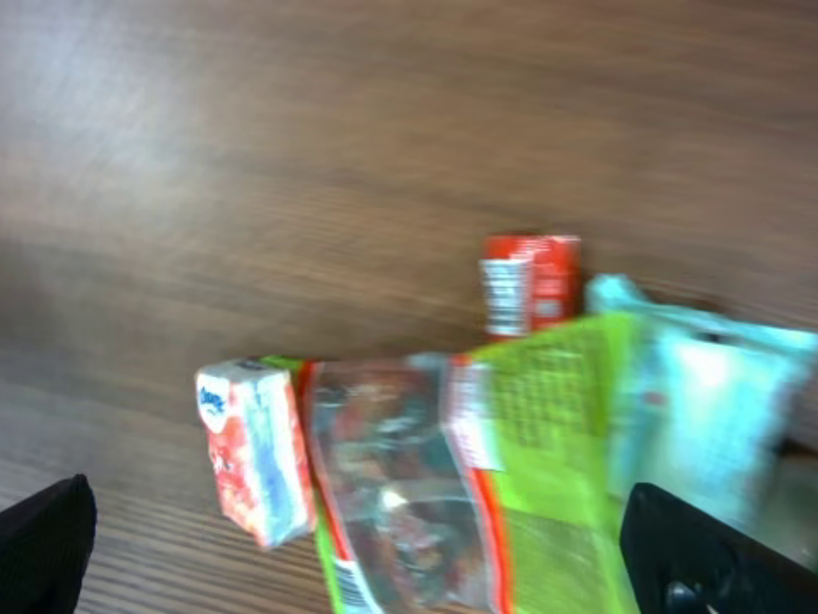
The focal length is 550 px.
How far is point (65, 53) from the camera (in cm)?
26.5
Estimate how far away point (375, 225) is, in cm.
25.6
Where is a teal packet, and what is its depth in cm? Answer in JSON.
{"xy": [721, 369], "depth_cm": 20.5}
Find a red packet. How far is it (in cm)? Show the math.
Pixel: (530, 261)
Opposite edges: (484, 287), (576, 287)
Size in pixels = 576 - 484 = 92 px
Physical size ≈ 4.0 cm
Distance from the camera = focal length · physical size / size in pixels = 550 · 4.0 / 92 = 23.9 cm
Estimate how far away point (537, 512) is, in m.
0.212
